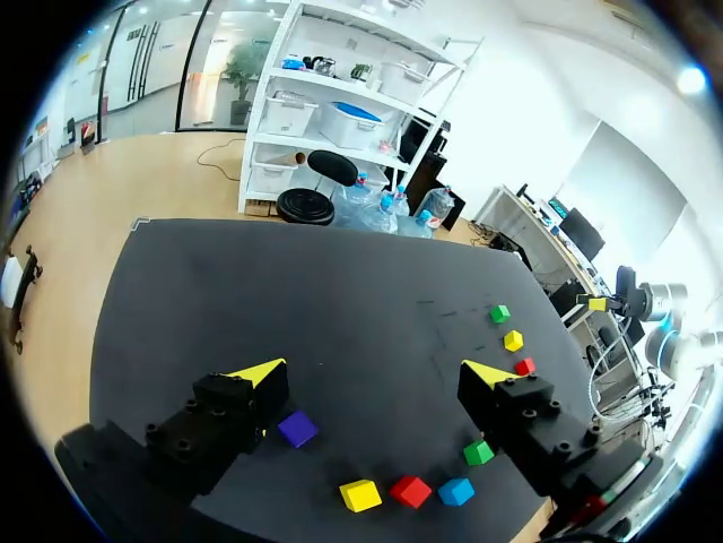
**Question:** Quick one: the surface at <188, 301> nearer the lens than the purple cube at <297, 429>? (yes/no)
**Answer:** no

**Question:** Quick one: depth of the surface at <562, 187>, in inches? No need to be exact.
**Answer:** 95 in

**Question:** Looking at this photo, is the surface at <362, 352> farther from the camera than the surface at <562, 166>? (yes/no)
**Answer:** no

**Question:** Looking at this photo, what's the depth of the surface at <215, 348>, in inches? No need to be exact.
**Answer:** 9 in

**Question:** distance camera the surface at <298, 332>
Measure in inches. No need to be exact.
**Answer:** 12 in

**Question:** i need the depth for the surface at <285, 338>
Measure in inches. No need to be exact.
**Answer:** 11 in

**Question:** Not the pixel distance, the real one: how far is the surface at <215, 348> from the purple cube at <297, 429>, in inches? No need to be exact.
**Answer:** 5 in

